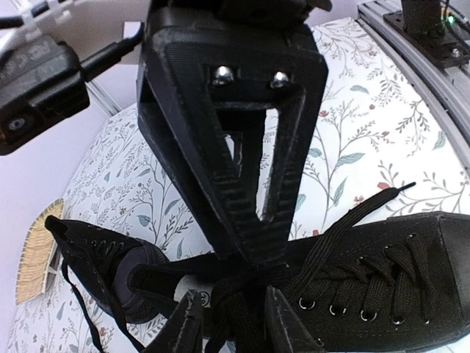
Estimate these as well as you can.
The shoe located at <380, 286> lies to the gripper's right.
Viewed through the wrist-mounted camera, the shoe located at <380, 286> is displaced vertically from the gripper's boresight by 0.6 cm down.
